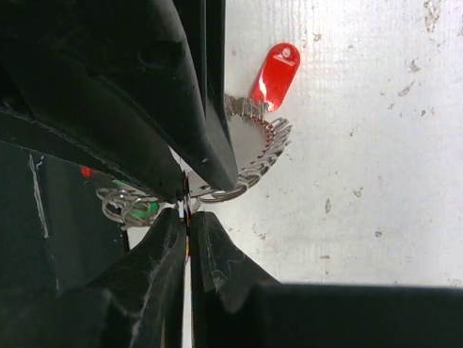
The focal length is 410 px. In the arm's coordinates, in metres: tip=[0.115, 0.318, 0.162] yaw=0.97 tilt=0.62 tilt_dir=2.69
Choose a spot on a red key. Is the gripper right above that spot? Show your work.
Red key: pixel (282, 60)
Spot straight below the gripper: (212, 134)
Error right in the picture ≈ 0.047 m
Error up in the picture ≈ 0.053 m
Picture right, in the arm's axes = (cos(yaw), sin(yaw)) = (cos(0.97), sin(0.97)) = (0.565, 0.825)
Picture up, in the arm's axes = (-sin(yaw), cos(yaw)) = (-0.825, 0.565)
Move = error right × picture right + error up × picture up = 0.047 × (0.565, 0.825) + 0.053 × (-0.825, 0.565) = (-0.017, 0.069) m
Target = tip + move = (0.115, 0.318) + (-0.017, 0.069) = (0.098, 0.387) m
Length of the move = √((-0.017)² + 0.069²) = 0.071 m
Lined up (within 0.02 m)? 0.071 ≥ 0.02, so no
